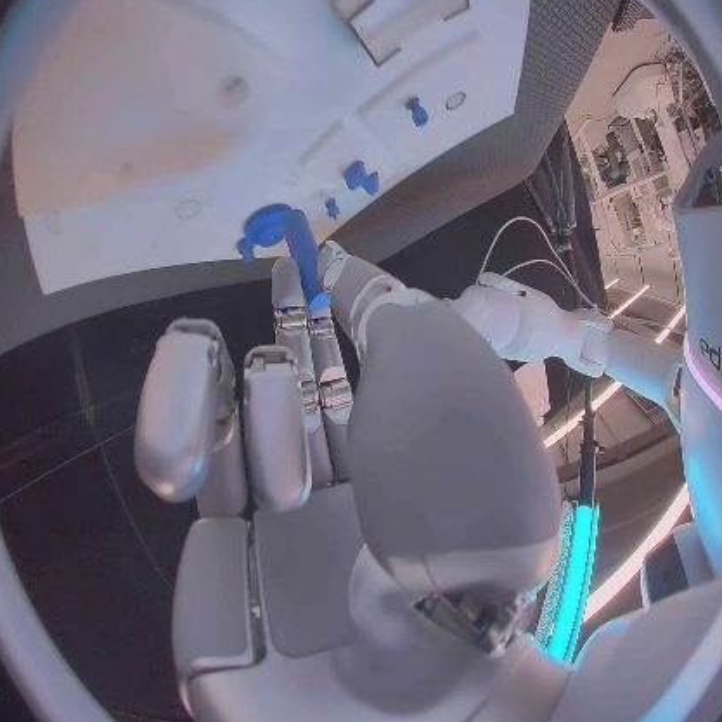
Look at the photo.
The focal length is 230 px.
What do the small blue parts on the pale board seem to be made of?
Plastic
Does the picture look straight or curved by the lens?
Curved, like a wide-angle lens
Farther one, point (352, 120) or the blue gear at (262, 222)?
the blue gear at (262, 222)
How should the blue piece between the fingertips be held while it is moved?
Gently but firmly, without squeezing hard
depth check: point (461, 103) vs point (321, 222), which is farther
point (321, 222)
